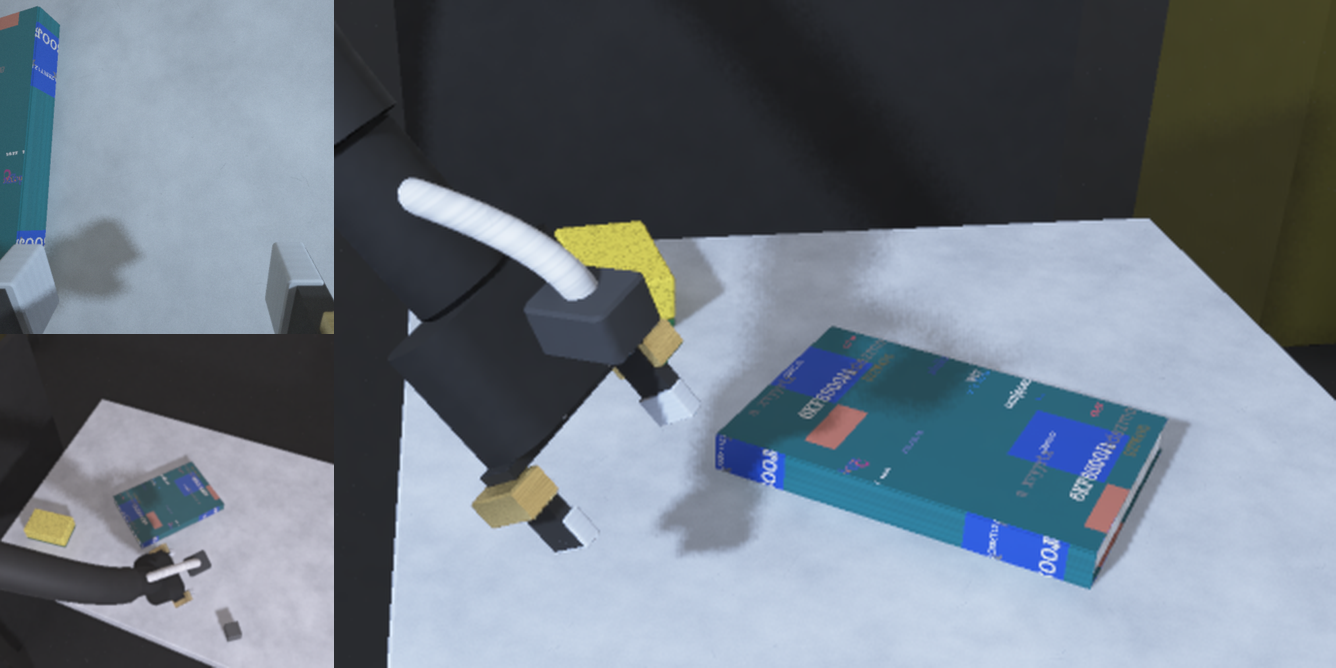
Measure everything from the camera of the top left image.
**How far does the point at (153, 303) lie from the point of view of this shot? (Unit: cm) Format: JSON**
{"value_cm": 16.5}

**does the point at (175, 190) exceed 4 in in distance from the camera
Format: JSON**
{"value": true}

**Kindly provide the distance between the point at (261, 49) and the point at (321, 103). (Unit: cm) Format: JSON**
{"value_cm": 5.2}

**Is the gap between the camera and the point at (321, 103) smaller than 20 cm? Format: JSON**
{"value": true}

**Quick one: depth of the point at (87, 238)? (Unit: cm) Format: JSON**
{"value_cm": 19.1}

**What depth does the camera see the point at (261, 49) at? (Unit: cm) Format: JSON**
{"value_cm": 16.9}

